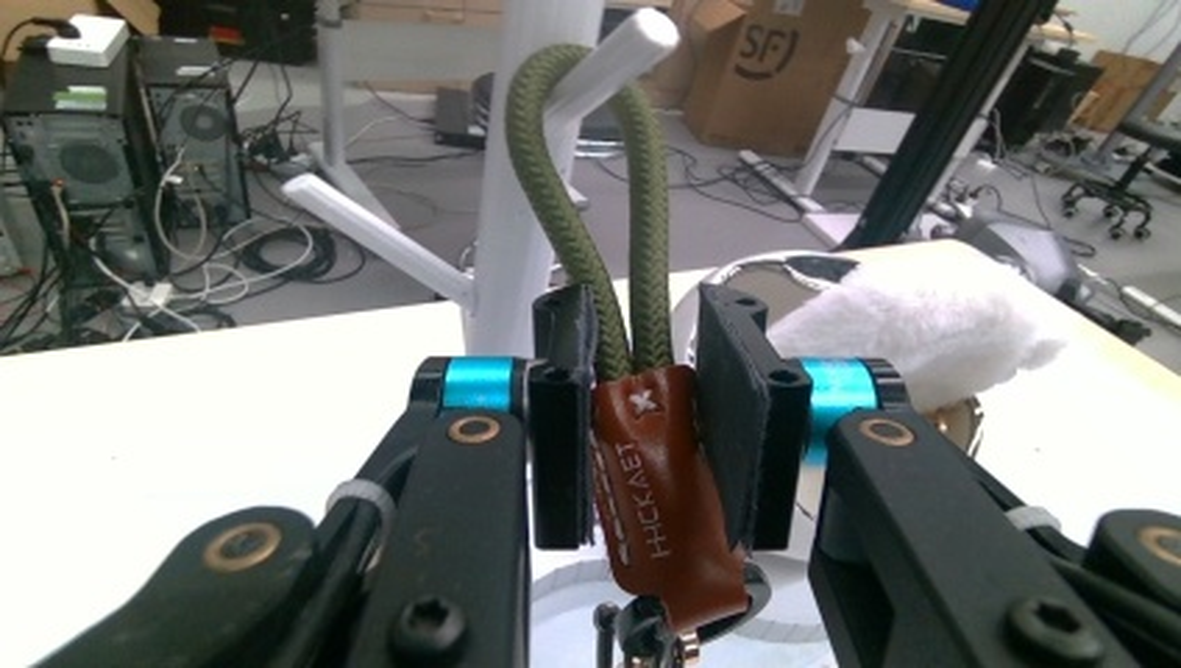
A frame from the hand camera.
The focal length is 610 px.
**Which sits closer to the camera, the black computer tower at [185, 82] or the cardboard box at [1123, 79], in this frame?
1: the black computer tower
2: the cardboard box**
1

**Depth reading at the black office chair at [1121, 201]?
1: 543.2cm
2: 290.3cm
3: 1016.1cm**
2

